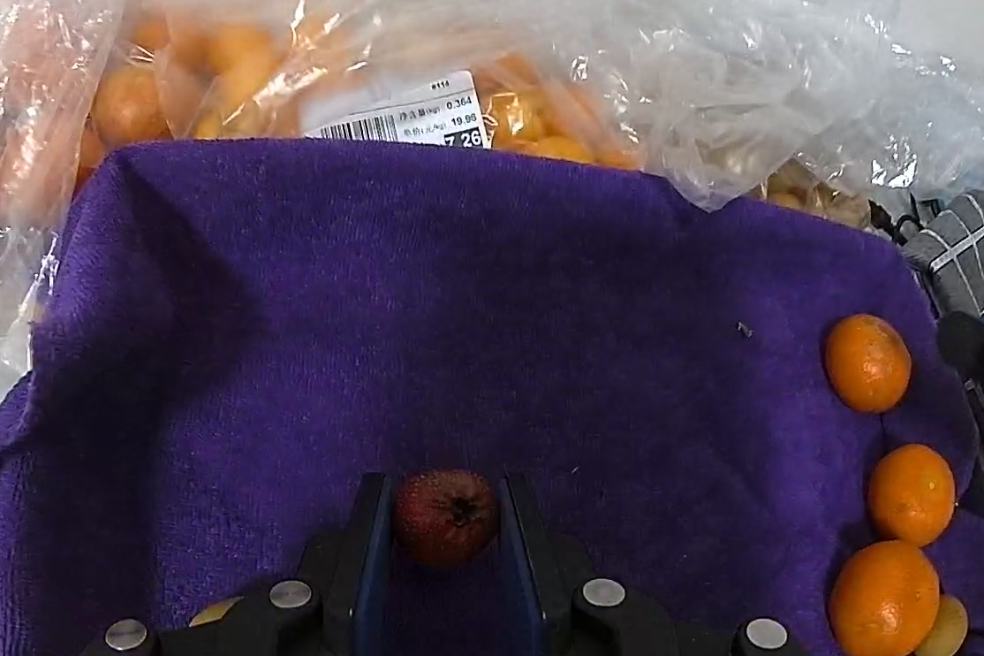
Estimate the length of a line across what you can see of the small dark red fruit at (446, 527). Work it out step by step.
Real size ≈ 2.2 cm
Opposite edges: (446, 470), (446, 568)
Size in the image = 568 - 470 = 98 px
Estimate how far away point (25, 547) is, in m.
0.079
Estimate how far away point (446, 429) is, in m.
0.143
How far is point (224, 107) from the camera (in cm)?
14.1
